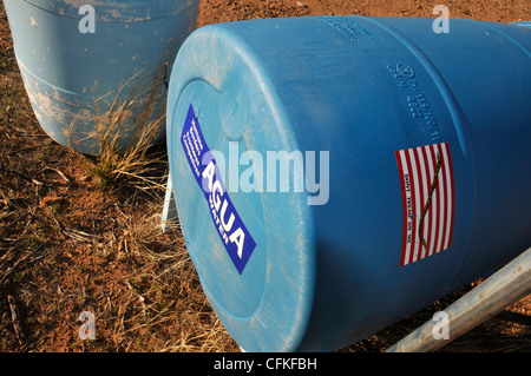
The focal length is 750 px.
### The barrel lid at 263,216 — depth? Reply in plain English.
The camera is separated from the barrel lid at 263,216 by 1150 mm.

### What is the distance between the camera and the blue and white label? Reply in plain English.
The range from the camera to the blue and white label is 1293 mm.

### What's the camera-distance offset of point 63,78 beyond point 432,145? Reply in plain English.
Taking point 432,145 as the reference, point 63,78 is farther away by 551 mm.

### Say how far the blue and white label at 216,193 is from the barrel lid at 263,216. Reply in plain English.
The vector from the blue and white label at 216,193 to the barrel lid at 263,216 has a length of 169 mm.

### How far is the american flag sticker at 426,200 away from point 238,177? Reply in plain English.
The american flag sticker at 426,200 and point 238,177 are 295 mm apart.

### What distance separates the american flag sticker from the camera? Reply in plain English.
The distance between the lens and the american flag sticker is 1139 mm.

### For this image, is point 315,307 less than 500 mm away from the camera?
no

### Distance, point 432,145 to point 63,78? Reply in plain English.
The direct distance between point 432,145 and point 63,78 works out to 922 mm.

